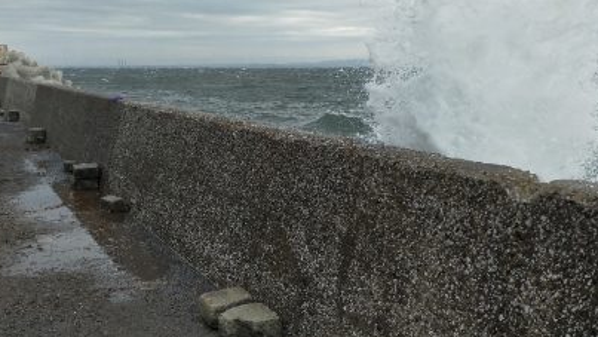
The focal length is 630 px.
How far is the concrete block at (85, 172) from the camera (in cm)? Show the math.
Edge pixels: (72, 172), (101, 172)
Physical size: about 32.1 cm
Size in the image = 101 - 72 = 29 px
Depth = focal length * physical size / size in the image = 630 * 32.1 / 29 = 697.3 cm
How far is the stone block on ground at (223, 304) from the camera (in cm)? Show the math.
Edge pixels: (202, 320), (244, 289)
Physical size: about 29.0 cm
Size in the image = sqrt((244 - 202)^2 + (320 - 289)^2) = 52 px
Depth = focal length * physical size / size in the image = 630 * 29.0 / 52 = 351.3 cm
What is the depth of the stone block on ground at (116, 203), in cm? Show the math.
Edge pixels: (100, 199), (129, 208)
Physical size: about 28.3 cm
Size in the image = sqrt((129 - 100)^2 + (208 - 199)^2) = 30 px
Depth = focal length * physical size / size in the image = 630 * 28.3 / 30 = 594.3 cm
